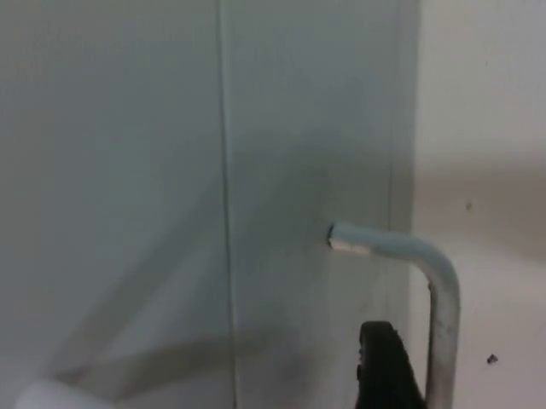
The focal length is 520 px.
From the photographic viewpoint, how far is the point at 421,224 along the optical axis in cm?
16.7

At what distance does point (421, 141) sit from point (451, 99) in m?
0.015

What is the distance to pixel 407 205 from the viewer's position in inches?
6.38

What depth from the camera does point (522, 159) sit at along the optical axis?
0.147 m

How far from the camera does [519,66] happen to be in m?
0.143

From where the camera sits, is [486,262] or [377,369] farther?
[486,262]

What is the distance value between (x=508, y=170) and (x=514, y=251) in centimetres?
2.4

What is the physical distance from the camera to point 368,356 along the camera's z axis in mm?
99

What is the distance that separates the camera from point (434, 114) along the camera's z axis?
15.8 cm

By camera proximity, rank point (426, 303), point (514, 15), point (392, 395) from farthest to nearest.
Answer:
1. point (426, 303)
2. point (514, 15)
3. point (392, 395)

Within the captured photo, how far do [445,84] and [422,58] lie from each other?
11 mm

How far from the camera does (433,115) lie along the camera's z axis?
15.8 cm

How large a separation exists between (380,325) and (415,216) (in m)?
0.062

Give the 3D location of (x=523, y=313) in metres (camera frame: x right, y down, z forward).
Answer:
(0.073, 0.029, 0.155)

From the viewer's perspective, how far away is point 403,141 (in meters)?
0.160

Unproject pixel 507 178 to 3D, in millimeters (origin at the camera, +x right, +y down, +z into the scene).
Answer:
(66, -10, 150)

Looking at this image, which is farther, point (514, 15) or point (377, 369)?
point (514, 15)

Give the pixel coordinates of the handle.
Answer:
[410, 256]
